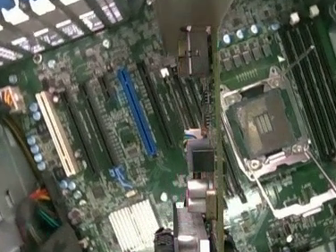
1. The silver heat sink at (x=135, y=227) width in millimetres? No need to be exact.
44
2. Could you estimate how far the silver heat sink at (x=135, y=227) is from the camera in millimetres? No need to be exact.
358
